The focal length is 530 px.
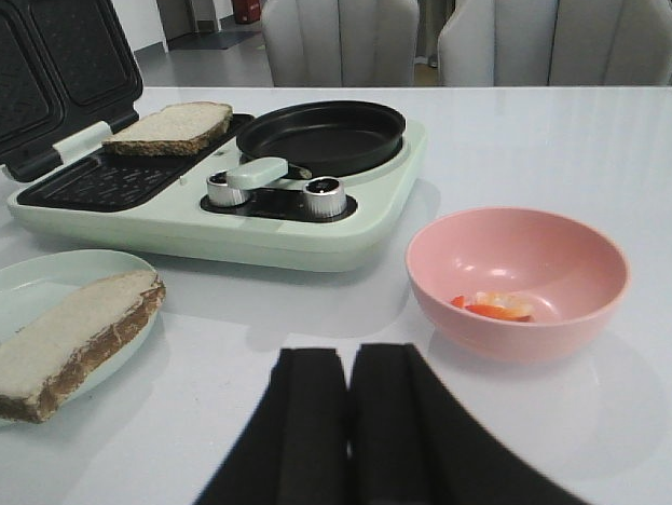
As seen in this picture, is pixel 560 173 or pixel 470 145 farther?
pixel 470 145

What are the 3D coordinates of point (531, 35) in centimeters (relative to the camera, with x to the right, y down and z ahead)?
(43.6, -48.6, 118.7)

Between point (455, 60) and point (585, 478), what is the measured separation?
106.5 cm

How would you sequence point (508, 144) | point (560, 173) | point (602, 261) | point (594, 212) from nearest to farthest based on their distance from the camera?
point (602, 261), point (594, 212), point (560, 173), point (508, 144)

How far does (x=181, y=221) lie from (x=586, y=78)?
3.461 feet

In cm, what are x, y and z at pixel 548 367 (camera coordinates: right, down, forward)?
(13.3, 7.2, 33.6)

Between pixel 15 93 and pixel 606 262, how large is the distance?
534 millimetres

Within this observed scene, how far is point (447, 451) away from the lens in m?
0.08

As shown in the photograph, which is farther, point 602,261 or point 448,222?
point 448,222

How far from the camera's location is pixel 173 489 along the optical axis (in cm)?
28.8

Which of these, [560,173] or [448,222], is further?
[560,173]

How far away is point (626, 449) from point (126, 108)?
602mm

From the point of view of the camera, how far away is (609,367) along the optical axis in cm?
33.2

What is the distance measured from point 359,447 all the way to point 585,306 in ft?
0.98

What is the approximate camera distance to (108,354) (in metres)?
0.33

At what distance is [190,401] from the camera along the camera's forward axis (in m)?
0.34

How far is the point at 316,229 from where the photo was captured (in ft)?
1.27

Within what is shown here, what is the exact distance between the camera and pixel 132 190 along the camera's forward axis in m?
0.49

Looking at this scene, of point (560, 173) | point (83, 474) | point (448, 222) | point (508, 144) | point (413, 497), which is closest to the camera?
point (413, 497)

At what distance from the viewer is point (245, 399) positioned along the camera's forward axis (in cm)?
33.5

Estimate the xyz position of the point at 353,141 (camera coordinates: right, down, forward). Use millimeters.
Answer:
(18, -113, 541)

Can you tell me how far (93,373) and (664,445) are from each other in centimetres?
32.4

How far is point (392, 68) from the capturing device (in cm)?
166.1
